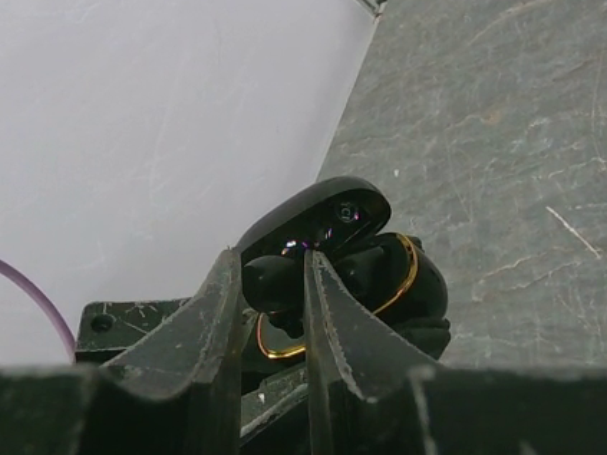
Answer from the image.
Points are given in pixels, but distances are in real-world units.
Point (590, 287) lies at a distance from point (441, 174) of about 210 mm.
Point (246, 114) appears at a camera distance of 795 mm.
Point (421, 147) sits 648 mm from the camera.
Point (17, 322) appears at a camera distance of 629 mm.
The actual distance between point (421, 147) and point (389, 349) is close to 586 mm.
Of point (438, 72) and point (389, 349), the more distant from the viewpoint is point (438, 72).
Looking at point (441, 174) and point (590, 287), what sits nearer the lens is point (590, 287).
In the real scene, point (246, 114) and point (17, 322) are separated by 398 mm, point to point.
